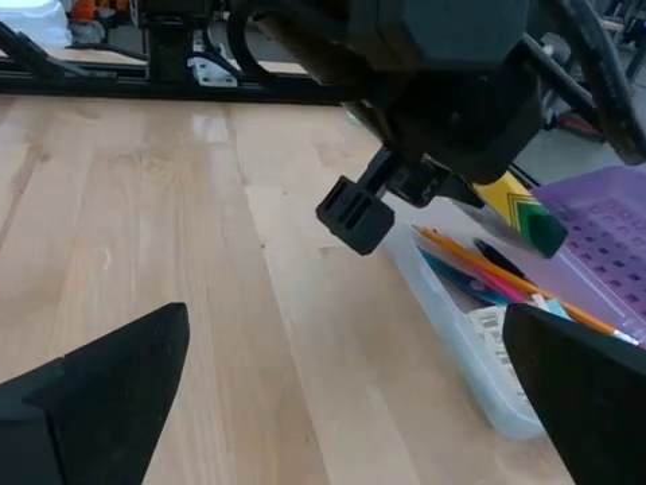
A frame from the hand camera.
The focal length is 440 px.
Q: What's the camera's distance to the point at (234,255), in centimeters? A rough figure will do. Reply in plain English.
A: Around 33 centimeters.
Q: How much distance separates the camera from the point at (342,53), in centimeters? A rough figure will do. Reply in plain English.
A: Roughly 20 centimeters from the viewpoint.
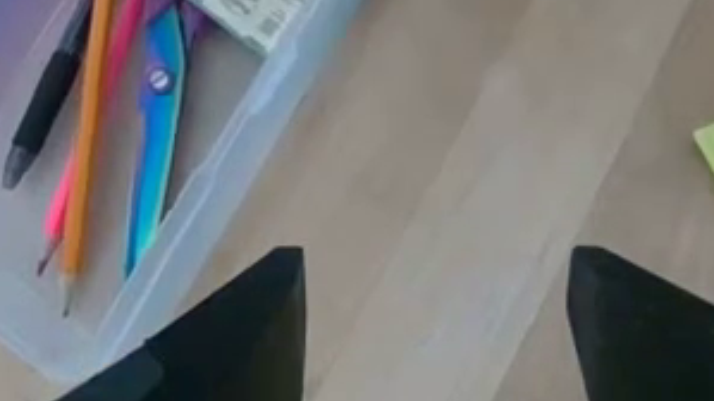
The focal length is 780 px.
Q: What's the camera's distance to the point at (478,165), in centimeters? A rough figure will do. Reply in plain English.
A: Around 24 centimeters.
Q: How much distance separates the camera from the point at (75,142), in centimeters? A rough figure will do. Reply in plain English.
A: Roughly 28 centimeters from the viewpoint.
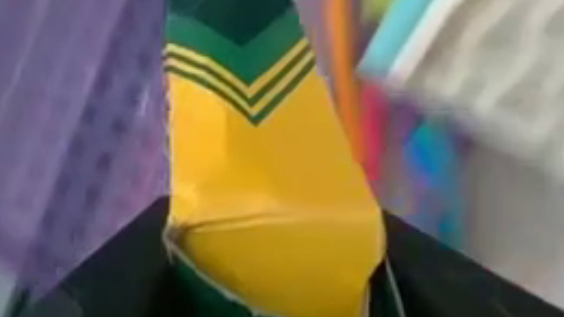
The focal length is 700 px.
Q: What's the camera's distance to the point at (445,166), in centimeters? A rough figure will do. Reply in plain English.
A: Around 24 centimeters.
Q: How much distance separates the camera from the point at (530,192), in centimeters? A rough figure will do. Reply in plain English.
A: Roughly 23 centimeters from the viewpoint.
